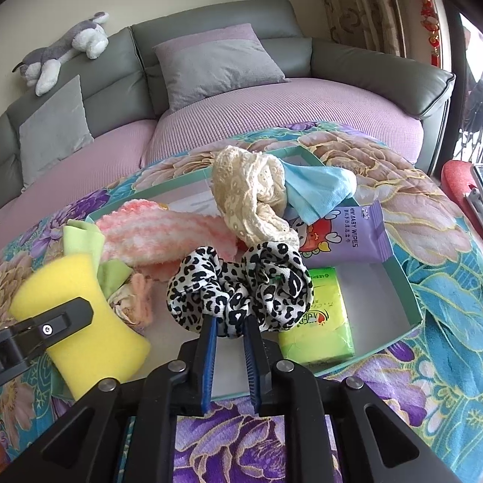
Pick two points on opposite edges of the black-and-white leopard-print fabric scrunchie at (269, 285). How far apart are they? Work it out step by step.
Real size ≈ 8.4 cm
Edge pixels: (167, 295), (312, 285)
Apparent size = √((312 − 167)² + (295 − 285)²) = 145 px
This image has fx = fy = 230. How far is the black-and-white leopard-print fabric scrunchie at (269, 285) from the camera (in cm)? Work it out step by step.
Depth = focal length × real size ÷ apparent size = 230 × 8.4 ÷ 145 = 13.3 cm
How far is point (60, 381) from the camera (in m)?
0.148
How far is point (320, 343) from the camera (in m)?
0.123
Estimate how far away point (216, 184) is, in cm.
17.0
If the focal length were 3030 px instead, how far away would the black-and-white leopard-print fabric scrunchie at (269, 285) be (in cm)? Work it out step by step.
Depth = focal length × real size ÷ apparent size = 3030 × 8.4 ÷ 145 = 175.5 cm
